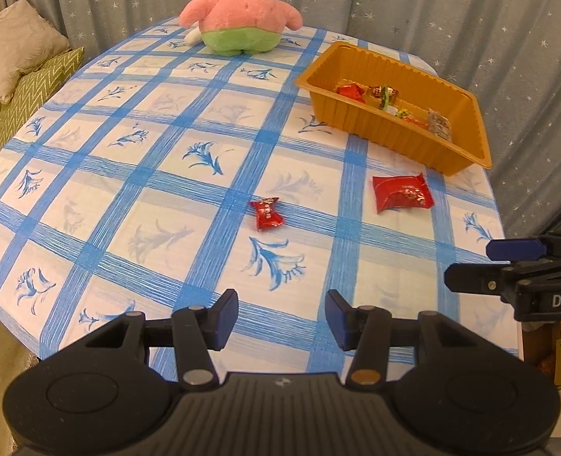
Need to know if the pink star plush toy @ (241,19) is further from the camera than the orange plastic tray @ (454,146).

Yes.

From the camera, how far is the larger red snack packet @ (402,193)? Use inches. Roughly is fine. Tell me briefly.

11 in.

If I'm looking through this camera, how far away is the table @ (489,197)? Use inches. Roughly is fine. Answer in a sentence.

It's about 13 in away.

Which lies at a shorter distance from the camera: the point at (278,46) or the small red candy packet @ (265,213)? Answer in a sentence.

The small red candy packet @ (265,213) is nearer.

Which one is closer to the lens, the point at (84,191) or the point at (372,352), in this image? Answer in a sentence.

The point at (372,352) is the nearer one.

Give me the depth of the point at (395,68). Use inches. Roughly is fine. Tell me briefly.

Estimated at 16 in.

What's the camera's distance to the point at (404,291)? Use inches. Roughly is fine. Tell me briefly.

Looks like 10 in.

